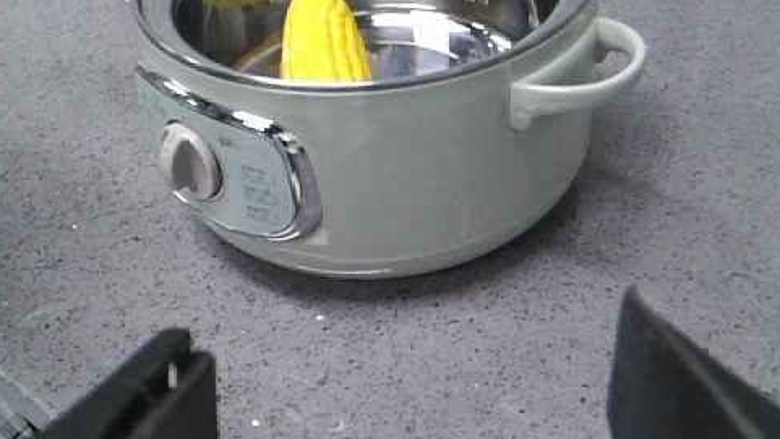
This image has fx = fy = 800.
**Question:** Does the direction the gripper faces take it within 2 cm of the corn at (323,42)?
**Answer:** No.

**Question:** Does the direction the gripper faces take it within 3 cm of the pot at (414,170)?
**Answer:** No.

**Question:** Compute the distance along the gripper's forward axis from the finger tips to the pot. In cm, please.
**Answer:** Approx. 23.1 cm.

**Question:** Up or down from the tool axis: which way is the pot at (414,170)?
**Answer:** Down.

